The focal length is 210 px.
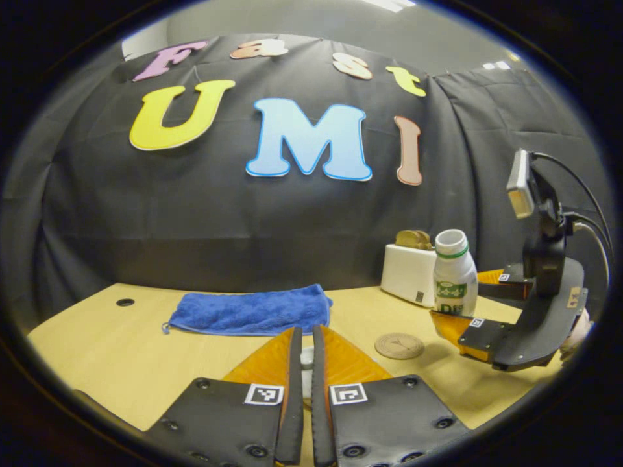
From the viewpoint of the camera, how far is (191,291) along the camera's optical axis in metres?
0.523

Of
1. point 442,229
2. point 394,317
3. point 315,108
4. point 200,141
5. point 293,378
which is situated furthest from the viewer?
point 442,229

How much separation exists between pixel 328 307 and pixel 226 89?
83.3cm

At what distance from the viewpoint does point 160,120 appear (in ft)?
1.368

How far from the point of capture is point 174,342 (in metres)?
0.264

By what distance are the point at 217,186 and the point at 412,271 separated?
23.56 inches

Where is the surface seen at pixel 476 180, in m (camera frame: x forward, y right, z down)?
(0.668, 0.719, -0.268)

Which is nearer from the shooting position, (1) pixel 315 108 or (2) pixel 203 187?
(2) pixel 203 187

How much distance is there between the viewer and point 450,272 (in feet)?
0.580

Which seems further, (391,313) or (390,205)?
(390,205)

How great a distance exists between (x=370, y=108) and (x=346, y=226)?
547 millimetres

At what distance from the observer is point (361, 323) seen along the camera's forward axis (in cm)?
41.5

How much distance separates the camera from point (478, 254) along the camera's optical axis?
0.671 meters

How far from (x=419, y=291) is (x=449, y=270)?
36.8 cm

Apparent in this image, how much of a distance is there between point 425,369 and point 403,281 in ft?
1.136

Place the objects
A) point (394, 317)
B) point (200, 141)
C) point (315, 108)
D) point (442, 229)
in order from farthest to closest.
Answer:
point (442, 229), point (315, 108), point (200, 141), point (394, 317)

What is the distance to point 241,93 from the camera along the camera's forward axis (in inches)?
20.87

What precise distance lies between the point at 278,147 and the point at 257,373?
0.618m

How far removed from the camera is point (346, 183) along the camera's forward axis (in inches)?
24.45

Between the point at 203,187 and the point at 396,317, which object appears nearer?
the point at 396,317

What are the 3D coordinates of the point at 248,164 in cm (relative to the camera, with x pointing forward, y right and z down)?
(54.8, -17.7, -22.4)

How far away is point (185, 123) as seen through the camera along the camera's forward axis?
45.2cm

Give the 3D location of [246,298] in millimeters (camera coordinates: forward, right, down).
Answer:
(462, -154, 176)
